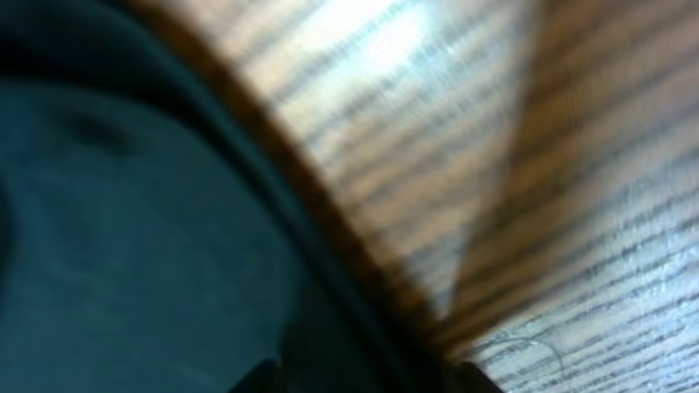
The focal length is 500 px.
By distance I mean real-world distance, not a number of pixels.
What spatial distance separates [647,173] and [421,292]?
47mm

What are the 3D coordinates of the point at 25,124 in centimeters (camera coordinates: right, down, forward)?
(-6.4, -1.4, 10.0)

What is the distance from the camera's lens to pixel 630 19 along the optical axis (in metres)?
0.07

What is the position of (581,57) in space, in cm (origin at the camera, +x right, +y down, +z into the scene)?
(3.6, -2.2, 7.6)

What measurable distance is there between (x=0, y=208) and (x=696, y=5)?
0.448ft

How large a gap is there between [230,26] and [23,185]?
58 millimetres

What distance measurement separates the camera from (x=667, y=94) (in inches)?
2.95

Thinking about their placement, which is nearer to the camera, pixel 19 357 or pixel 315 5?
pixel 315 5

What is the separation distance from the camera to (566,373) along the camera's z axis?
0.326 feet

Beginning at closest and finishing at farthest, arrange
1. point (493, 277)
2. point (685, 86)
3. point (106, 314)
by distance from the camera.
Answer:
point (685, 86), point (493, 277), point (106, 314)

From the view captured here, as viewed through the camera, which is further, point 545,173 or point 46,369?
point 46,369

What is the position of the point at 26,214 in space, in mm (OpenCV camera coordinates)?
(-71, 4, 110)

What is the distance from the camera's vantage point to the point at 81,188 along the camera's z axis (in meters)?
0.10

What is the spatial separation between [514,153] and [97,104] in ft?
0.25

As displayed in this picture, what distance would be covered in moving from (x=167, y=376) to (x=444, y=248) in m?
0.07

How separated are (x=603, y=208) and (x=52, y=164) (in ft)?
0.35

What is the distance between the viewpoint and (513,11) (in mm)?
76

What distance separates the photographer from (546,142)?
0.08 meters

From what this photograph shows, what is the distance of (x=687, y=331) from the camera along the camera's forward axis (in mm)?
89

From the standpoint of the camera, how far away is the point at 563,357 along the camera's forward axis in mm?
98

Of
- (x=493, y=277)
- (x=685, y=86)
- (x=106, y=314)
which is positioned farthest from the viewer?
(x=106, y=314)

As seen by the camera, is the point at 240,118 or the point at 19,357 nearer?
the point at 240,118

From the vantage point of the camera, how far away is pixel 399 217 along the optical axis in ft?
0.31
